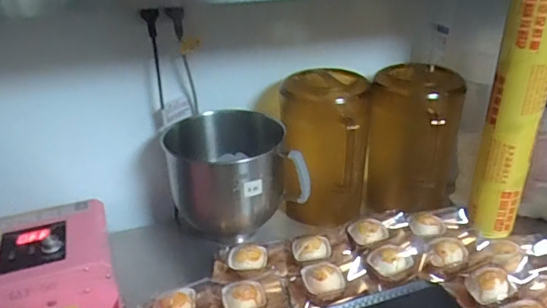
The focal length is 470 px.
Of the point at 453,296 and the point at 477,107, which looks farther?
the point at 477,107

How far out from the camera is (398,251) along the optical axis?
0.85 m

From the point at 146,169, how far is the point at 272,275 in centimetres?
42.5

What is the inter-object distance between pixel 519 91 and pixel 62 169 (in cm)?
92.7

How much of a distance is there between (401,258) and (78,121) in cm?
70.4

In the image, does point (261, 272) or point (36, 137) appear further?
point (36, 137)

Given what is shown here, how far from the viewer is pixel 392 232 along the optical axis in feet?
2.97

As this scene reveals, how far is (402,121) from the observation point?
927 mm

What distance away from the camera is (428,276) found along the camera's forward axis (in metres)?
0.84

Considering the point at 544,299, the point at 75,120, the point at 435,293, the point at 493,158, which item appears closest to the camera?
the point at 544,299

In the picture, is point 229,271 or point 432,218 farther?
point 432,218

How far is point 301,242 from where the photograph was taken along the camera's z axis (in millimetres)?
879

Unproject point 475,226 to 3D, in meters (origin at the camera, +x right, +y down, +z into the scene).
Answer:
(0.398, 0.142, 0.924)

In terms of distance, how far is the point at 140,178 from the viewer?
3.561 feet

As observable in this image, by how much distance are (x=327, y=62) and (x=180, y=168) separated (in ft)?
1.32

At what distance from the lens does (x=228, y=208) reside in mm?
882

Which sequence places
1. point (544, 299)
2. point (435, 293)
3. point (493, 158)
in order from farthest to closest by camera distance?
point (493, 158), point (435, 293), point (544, 299)

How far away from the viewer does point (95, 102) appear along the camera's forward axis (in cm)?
96.8

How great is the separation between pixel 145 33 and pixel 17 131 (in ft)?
1.18

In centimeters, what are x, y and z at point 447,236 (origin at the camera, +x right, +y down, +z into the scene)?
(33.4, 15.9, 90.2)

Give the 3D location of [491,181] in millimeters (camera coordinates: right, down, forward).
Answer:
(419, 52, 906)

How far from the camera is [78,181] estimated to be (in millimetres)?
1062

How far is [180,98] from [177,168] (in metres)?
0.21
